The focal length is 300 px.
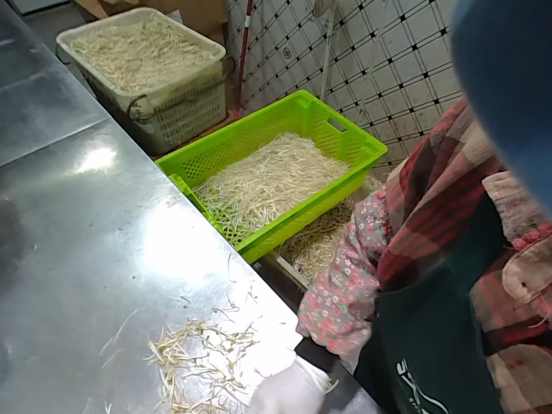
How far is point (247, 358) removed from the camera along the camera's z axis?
1.758ft

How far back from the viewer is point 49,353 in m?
0.55

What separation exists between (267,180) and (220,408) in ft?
2.33

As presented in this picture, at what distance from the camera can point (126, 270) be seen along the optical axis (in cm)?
64.6

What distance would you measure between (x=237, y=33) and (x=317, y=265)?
137.3cm

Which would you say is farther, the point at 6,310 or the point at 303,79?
the point at 303,79

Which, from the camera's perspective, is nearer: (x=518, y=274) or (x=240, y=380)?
(x=518, y=274)

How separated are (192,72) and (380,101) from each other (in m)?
0.88

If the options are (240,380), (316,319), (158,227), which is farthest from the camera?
(158,227)

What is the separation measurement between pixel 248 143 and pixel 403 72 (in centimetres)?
74.1

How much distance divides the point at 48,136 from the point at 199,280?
2.171 ft

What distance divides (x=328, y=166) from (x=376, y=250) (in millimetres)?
732

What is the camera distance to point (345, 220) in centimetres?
112.8

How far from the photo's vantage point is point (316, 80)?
1597 mm

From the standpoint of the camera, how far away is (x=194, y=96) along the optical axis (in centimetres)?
108.2

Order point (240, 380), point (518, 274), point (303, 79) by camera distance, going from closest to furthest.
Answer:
point (518, 274) → point (240, 380) → point (303, 79)

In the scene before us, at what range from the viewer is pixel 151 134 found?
3.533 feet

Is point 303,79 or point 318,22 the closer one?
point 318,22

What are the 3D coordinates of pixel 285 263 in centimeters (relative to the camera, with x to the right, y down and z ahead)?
(2.9, 16.7, 90.1)

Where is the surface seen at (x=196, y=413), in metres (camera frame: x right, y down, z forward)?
(-0.127, 0.332, 0.490)

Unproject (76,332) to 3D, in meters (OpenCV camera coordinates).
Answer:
(-0.374, 0.235, 0.570)

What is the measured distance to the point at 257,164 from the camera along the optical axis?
1.12 meters

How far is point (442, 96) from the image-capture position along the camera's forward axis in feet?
4.02
